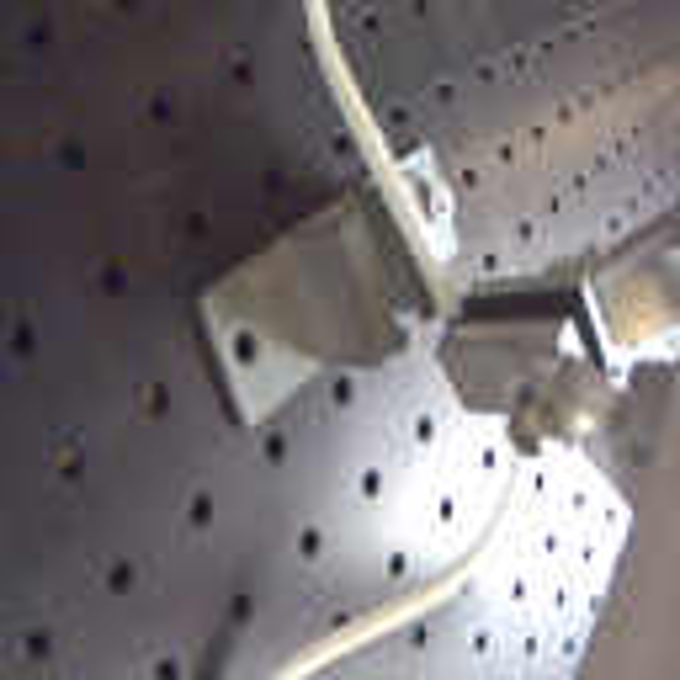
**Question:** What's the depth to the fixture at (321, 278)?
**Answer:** 13.9 cm

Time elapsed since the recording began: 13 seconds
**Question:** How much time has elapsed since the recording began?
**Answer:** 13 seconds

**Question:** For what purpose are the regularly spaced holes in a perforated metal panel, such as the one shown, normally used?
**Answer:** Mounting or fastening parts

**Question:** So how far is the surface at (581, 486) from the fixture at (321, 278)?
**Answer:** 16.6 cm

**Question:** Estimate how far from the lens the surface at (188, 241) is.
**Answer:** 13.5 cm

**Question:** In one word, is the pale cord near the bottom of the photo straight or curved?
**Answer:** Curved

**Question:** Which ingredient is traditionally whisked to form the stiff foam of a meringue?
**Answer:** Egg whites

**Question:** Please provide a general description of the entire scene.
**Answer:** The photo shows a grey metal surface covered with rows of small dark holes. A bent metal bracket and other metal parts sit on it, with pale cords running nearby. Bright light falls on the lower right part of the surface.

